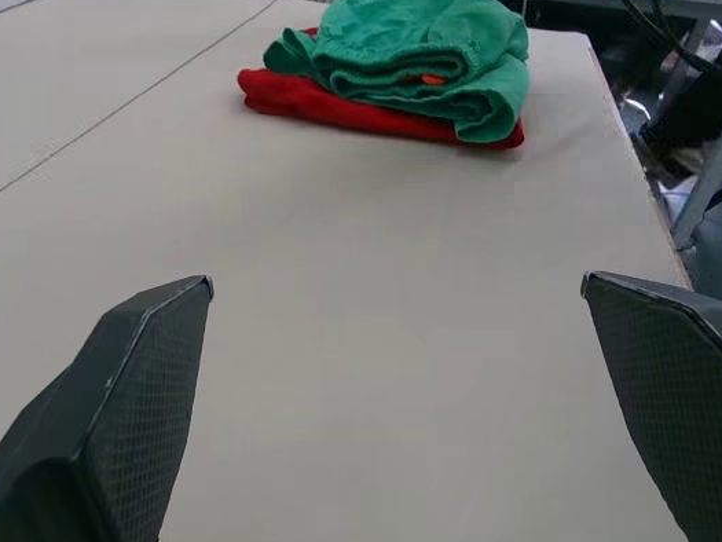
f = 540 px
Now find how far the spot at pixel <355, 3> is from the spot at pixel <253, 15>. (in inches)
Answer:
Estimated: 10.7 inches.
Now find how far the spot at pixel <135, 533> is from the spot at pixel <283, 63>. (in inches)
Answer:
Estimated: 16.6 inches.
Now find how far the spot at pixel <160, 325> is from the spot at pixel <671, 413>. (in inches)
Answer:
Estimated: 2.9 inches.
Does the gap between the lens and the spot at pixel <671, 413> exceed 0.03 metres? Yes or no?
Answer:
Yes
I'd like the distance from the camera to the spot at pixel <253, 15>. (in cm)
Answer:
About 67.8 centimetres from the camera.
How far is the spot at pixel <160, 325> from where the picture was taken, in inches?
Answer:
It's about 3.0 inches away.
